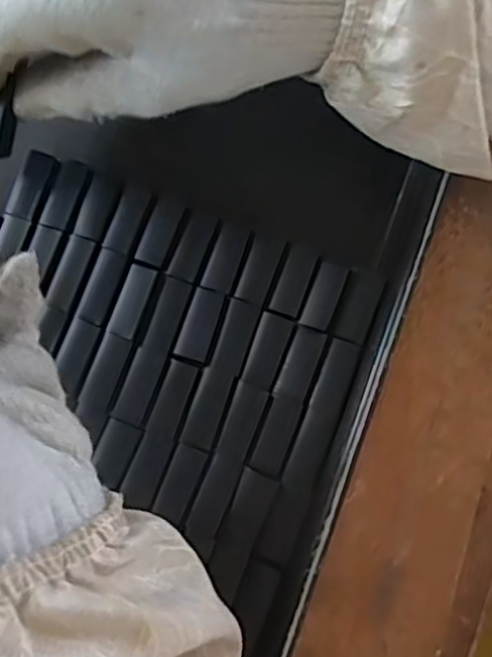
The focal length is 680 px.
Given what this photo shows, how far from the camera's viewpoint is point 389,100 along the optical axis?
262mm

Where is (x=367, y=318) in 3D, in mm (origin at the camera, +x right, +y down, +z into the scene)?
(50, -4, 296)

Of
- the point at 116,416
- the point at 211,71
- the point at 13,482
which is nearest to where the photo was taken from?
the point at 13,482

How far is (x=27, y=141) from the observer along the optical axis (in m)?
0.295

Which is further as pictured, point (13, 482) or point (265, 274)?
point (265, 274)

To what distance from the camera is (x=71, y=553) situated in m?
0.186

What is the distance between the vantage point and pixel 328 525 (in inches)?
10.74

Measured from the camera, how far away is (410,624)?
0.292 metres

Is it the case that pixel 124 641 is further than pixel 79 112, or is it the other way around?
pixel 79 112

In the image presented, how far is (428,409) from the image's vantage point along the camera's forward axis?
0.306 metres

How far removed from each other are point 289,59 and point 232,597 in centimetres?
20.7

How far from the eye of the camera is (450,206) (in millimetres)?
322

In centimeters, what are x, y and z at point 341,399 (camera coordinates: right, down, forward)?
(3.8, 2.9, 28.9)

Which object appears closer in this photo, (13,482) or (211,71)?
(13,482)

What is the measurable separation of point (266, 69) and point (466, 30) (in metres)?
0.070

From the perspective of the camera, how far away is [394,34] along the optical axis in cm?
24.5

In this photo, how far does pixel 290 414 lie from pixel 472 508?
0.090 metres

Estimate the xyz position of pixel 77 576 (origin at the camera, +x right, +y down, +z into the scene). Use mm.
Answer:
(-46, 68, 183)

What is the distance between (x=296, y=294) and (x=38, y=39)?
0.462 ft

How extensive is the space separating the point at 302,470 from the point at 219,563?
50 mm

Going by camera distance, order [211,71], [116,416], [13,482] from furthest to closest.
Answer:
[116,416] → [211,71] → [13,482]

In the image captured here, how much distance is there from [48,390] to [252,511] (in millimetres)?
98

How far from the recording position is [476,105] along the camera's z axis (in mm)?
263
